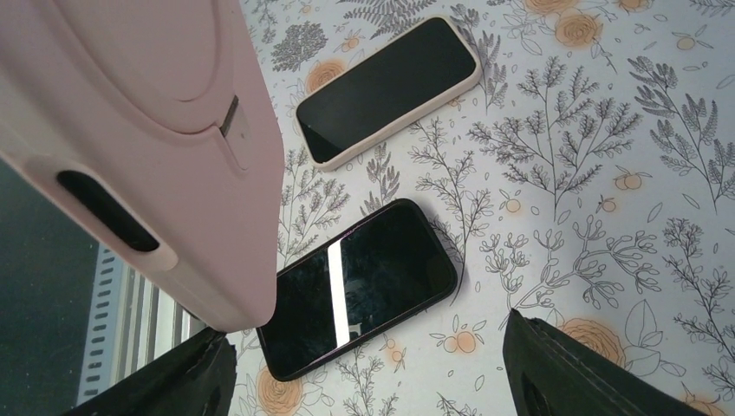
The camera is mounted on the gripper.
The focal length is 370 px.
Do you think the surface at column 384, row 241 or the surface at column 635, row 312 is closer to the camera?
the surface at column 635, row 312
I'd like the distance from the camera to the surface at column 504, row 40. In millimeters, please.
about 285 millimetres
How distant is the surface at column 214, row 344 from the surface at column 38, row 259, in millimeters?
about 471 millimetres
